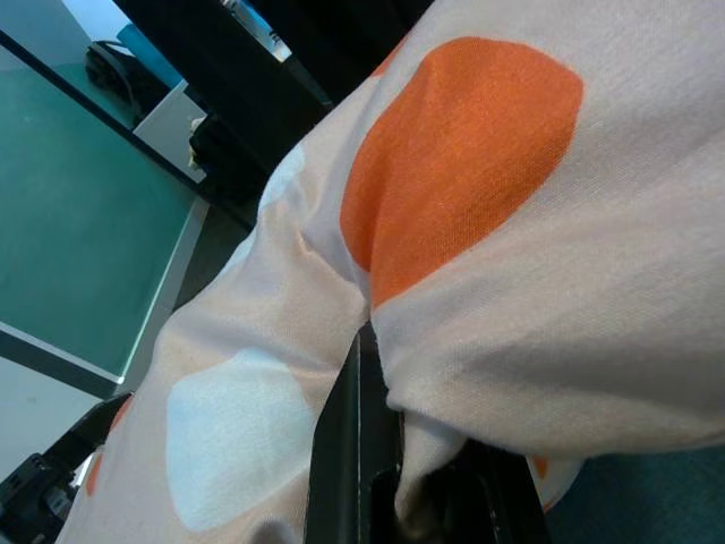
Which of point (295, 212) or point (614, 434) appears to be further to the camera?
point (295, 212)

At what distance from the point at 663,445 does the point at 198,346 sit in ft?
0.357

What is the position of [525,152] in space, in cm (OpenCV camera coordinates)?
(2.3, -1.6, 6.3)

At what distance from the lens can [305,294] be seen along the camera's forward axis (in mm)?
119

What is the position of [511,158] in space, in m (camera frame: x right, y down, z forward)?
(0.021, -0.016, 0.064)

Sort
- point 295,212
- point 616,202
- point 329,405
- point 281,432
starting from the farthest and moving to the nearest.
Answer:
1. point 295,212
2. point 281,432
3. point 329,405
4. point 616,202

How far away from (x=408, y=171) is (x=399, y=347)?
29 mm

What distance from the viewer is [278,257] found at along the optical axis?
0.130 metres

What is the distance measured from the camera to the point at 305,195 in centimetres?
12.9

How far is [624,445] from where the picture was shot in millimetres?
61

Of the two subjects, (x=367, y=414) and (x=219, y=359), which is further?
(x=219, y=359)

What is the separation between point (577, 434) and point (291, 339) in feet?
0.228

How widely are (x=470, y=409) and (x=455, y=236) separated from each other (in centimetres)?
2.4

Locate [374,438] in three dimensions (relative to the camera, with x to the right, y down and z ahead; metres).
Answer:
(0.002, 0.025, 0.067)

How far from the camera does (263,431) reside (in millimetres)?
102

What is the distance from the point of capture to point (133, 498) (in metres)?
0.112

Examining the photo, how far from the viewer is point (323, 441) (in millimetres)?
73

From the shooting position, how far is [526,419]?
0.060 metres

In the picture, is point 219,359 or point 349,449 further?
point 219,359

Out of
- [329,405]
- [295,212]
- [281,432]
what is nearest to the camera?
[329,405]

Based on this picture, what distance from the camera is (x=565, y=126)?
0.203ft

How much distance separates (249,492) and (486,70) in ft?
0.303

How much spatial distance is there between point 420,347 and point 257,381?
0.059m
